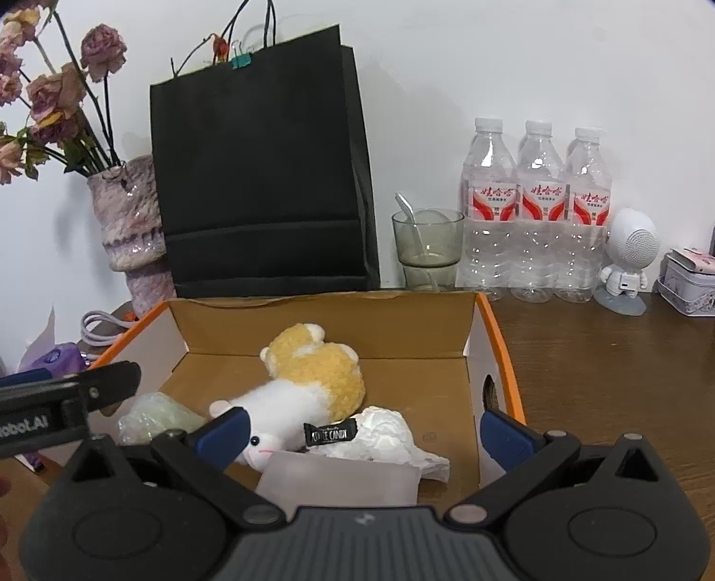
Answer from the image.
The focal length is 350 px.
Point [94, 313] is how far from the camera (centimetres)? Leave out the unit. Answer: 46.9
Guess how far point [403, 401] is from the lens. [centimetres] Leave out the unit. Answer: 28.5
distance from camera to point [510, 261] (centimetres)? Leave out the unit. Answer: 41.0
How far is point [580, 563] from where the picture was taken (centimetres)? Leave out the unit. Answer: 3.3
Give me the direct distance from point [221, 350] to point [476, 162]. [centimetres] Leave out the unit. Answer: 36.0
